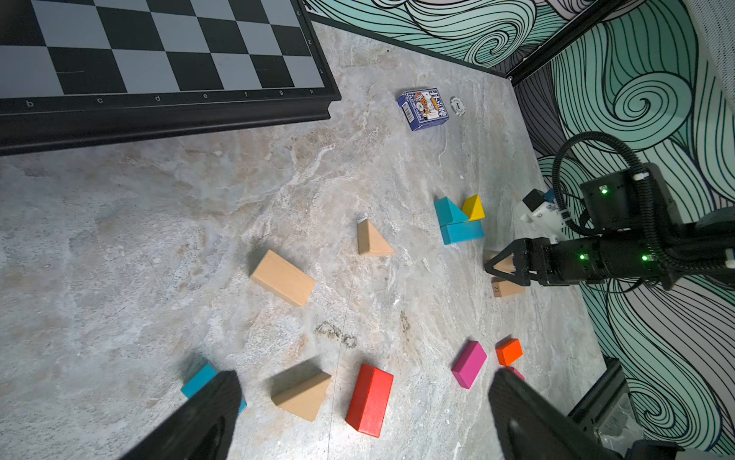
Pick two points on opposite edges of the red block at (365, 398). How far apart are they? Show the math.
Actual size ≈ 3.8 cm
Endpoints: (353, 395), (386, 405)
Size in pixels = √((386 − 353)² + (405 − 395)²) = 34 px
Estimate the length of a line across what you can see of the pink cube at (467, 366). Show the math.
Actual size ≈ 6.1 cm
Endpoints: (459, 383), (480, 345)
Size in pixels = √((480 − 459)² + (383 − 345)²) = 43 px
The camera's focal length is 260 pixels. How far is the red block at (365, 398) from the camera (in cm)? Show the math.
Distance from the camera = focal length × actual size / size in pixels = 260 × 3.8 / 34 = 29.1 cm
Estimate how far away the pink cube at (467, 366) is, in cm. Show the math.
Distance from the camera = focal length × actual size / size in pixels = 260 × 6.1 / 43 = 36.9 cm
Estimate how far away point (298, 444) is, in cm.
25.9
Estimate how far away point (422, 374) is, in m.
0.347
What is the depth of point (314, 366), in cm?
28.2
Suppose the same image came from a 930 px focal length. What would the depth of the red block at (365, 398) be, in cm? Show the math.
Distance from the camera = focal length × actual size / size in pixels = 930 × 3.8 / 34 = 103.9 cm
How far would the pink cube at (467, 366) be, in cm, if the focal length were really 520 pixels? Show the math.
Distance from the camera = focal length × actual size / size in pixels = 520 × 6.1 / 43 = 73.8 cm
